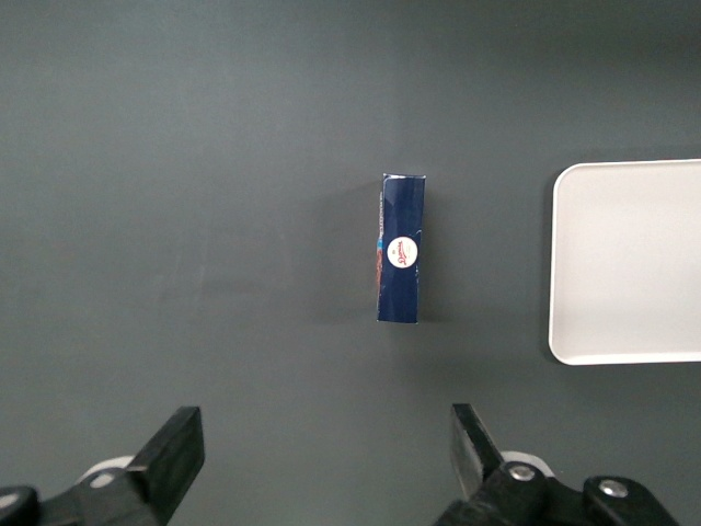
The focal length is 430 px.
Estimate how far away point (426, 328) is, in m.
0.570
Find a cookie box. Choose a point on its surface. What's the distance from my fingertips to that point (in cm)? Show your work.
Where the fingertips would meet: at (322, 404), depth ≈ 16.3 cm
Cookie box: at (400, 249), depth ≈ 44.1 cm
Forward = object depth - fingertip depth = 44.1 - 16.3 = 27.8 cm
Right of the fingertips ≈ 6.1 cm
Down from the fingertips ≈ -7.3 cm
Distance = √(forward² + right² + down²) = √(27.8² + 6.1² + (-7.3)²) = 29.4 cm
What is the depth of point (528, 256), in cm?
55.5
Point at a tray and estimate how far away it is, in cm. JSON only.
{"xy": [629, 263], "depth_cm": 54.9}
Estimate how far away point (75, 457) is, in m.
0.607
